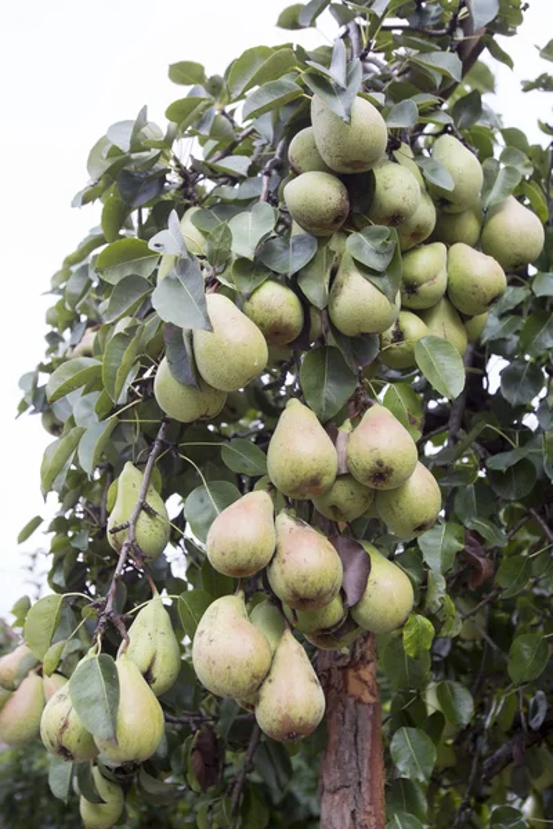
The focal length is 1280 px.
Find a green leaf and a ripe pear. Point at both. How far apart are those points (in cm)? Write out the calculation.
Green leaf: at (96, 695), depth ≈ 111.9 cm
Ripe pear: at (230, 650), depth ≈ 113.3 cm
Difference across the image ≈ 12.3 cm
Depth difference = 113.3 - 111.9 = 1.4 cm
Distance = √(difference across the image² + depth difference²) = √(12.3² + 1.4²) = 12.4 cm
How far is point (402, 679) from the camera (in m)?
1.490
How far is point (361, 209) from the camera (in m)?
1.303
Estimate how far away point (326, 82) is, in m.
1.240
